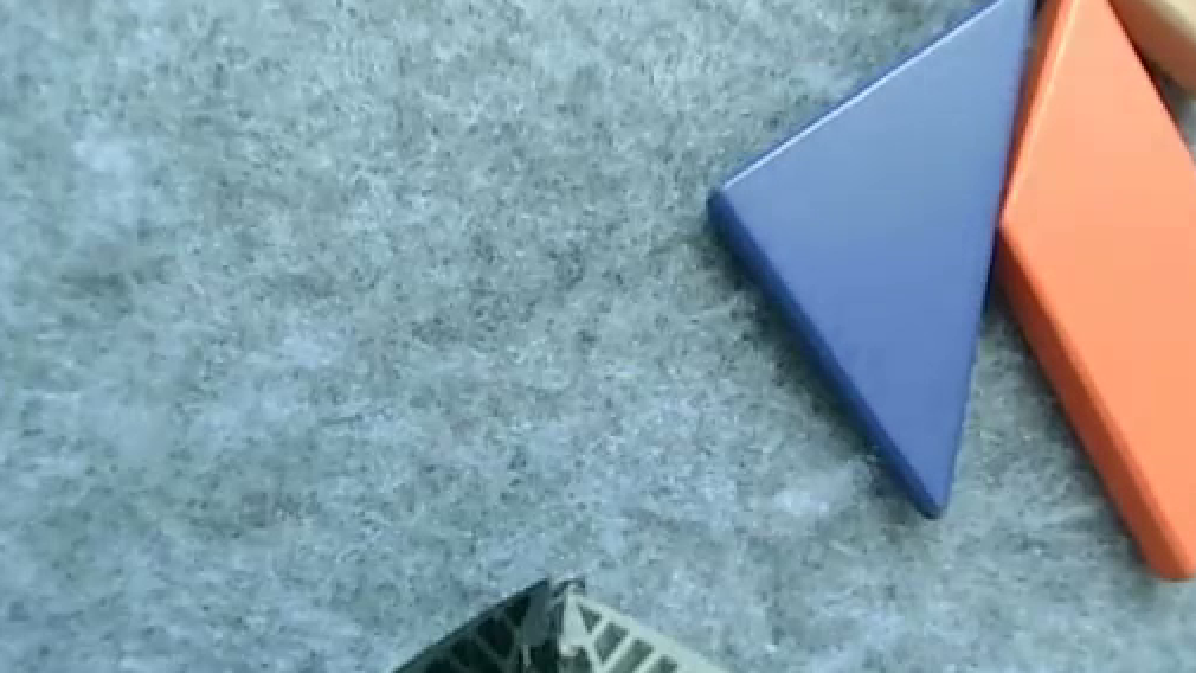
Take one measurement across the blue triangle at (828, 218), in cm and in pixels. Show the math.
Real span ≈ 3.4 cm
Edges: (709, 198), (993, 247)
Apparent span = √((993 - 709)² + (247 - 198)²) = 288 px
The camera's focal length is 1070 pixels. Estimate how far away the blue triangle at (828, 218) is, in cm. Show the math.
Depth = focal length · real span / apparent span = 1070 · 3.4 / 288 = 12.6 cm
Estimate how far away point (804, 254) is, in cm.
12.4
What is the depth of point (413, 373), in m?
0.131
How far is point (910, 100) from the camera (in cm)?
12.5
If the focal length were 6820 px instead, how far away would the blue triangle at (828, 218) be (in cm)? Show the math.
Depth = focal length · real span / apparent span = 6820 · 3.4 / 288 = 80.5 cm
